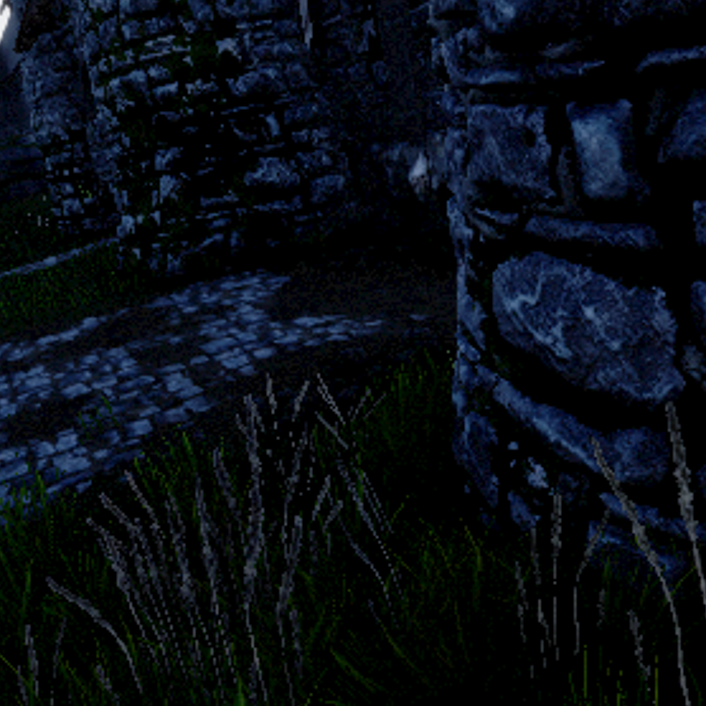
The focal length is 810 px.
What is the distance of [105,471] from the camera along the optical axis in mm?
6279

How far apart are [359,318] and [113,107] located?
6.63m

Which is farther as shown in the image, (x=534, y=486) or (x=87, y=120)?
(x=87, y=120)

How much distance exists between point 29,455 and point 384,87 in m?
9.00

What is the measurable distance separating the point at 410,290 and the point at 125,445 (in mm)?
4949

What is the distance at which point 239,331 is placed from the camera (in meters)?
9.46

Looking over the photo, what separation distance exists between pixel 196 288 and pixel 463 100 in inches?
322

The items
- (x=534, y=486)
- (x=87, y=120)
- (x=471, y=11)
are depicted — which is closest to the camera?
(x=471, y=11)

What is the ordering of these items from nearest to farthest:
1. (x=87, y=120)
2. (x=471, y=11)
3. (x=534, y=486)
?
(x=471, y=11)
(x=534, y=486)
(x=87, y=120)

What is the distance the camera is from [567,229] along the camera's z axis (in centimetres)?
379

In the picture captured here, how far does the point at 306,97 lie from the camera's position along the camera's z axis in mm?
13581

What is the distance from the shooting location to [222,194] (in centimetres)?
1284

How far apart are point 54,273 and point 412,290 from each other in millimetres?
8652

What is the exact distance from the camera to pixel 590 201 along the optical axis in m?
3.70

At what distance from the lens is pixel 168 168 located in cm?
1274

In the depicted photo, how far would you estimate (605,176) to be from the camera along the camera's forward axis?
3.56 meters

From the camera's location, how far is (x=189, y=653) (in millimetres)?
3648

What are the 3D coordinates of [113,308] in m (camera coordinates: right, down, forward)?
(-3.64, -0.67, 11.77)

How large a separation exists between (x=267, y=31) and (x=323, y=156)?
2.18m

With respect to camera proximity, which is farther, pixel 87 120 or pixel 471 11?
pixel 87 120

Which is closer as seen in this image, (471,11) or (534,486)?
(471,11)

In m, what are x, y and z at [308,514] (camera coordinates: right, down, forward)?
(-0.32, 1.02, 5.22)

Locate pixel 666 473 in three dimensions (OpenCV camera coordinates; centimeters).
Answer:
(127, 51, 379)
